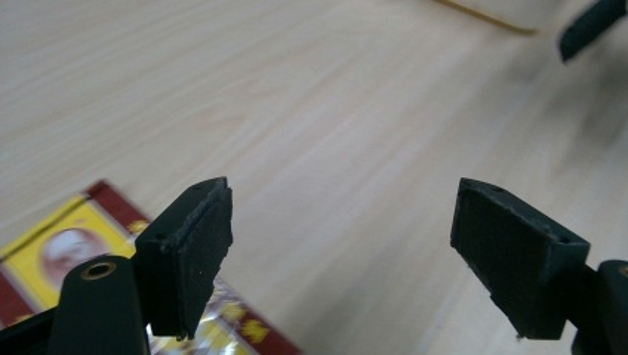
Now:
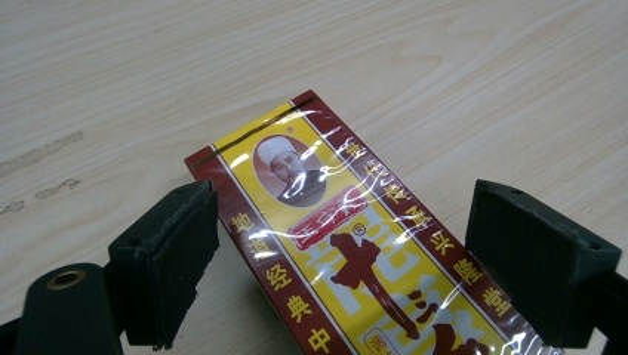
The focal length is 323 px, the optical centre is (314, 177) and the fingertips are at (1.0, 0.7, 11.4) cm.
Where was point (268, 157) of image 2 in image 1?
[53, 253]
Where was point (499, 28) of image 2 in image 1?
[291, 83]
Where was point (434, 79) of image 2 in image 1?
[237, 137]
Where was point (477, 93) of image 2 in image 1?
[273, 144]
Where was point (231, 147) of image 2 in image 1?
[17, 252]
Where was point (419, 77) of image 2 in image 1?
[224, 139]
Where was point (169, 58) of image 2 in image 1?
out of view
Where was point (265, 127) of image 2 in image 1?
[52, 226]
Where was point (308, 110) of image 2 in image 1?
[100, 198]
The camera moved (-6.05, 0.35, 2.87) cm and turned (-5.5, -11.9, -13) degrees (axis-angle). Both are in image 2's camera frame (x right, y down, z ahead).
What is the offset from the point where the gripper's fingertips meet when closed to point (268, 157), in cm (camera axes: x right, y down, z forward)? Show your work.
Same point in image 1: (53, 253)
Lens distortion: small
With the camera's turn undone = (53, 253) rotated by (5.5, 11.9, 13) degrees = (145, 168)
Shift in x = 145 - 268 = -123 px
Pixels from centre = 145 - 314 = -169 px
Depth = (focal length * move right - pixels from centre * move ahead) / shift = (323 * (-6.05) - (-169) * 2.87) / (-123) = (-1954.15 - (-485.03)) / (-123) = -1469.12 / (-123) = 11.9 cm
Right of the camera = (x - centre x) * depth / focal length = (268 - 314) * 11.9 / 323 = -1.7 cm
Down from the camera = (y - centre y) * depth / focal length = (157 - 177) * 11.9 / 323 = -0.7 cm
Offset = (right, down, depth) - fingertips = (-1.7, -0.7, 11.9) - (1.0, 0.7, 11.4) = (-2.7, -1.4, 0.5) cm
Between the fingers? maybe
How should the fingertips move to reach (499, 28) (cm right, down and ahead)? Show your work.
Same point in image 1: (291, 83)
Lens distortion: small
With the camera's turn undone = (291, 83) rotated by (5.5, 11.9, 13) degrees = (385, 52)
Shift in x = 385 - 499 = -114 px
Pixels from centre = 385 - 314 = 71 px
Depth = (focal length * move right - pixels from centre * move ahead) / shift = (323 * (-6.05) - 71 * 2.87) / (-114) = (-1954.15 - 203.77) / (-114) = -2157.92 / (-114) = 18.9 cm
Right of the camera ≈ 11.0 cm
Down from the camera ≈ -8.8 cm
Offset = (right, down, depth) - fingertips = (11.0, -8.8, 18.9) - (1.0, 0.7, 11.4) = (10.0, -9.5, 7.5) cm
Between the fingers? no
